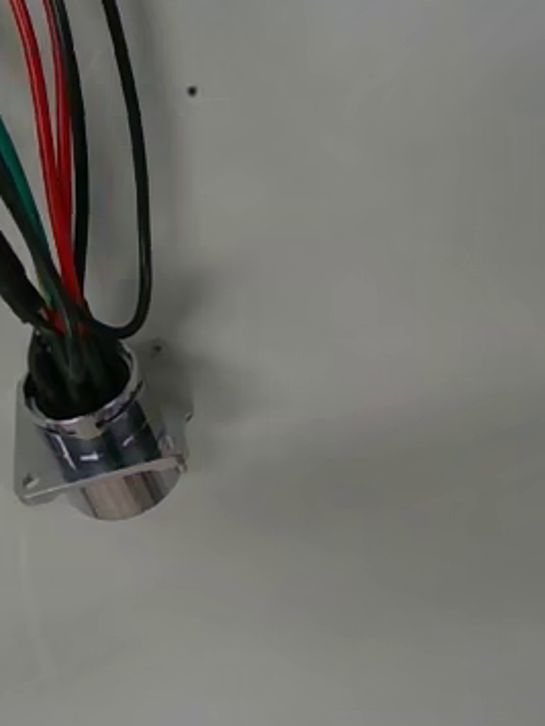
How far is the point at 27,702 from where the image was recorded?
213 mm

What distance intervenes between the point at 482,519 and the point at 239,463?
0.06 metres

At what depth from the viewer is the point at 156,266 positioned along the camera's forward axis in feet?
0.54

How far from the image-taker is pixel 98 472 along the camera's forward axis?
0.517 feet

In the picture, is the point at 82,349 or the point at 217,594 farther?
the point at 217,594

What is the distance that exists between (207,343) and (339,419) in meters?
0.04

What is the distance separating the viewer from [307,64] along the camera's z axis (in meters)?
0.15

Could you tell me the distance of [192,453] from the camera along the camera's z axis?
0.18 metres

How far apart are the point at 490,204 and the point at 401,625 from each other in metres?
0.11

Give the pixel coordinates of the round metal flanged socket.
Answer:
(96, 445)

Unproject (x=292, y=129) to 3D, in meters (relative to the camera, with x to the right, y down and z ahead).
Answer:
(0.004, -0.045, 0.154)

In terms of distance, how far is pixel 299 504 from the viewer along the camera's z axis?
0.624 ft

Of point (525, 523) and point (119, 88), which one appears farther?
point (525, 523)

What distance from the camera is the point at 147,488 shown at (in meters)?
0.17

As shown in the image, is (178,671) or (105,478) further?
(178,671)

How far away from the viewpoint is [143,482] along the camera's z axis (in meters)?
0.16

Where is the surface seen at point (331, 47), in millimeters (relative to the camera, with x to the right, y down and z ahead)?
(11, -58, 148)

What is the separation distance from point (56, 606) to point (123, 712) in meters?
0.04
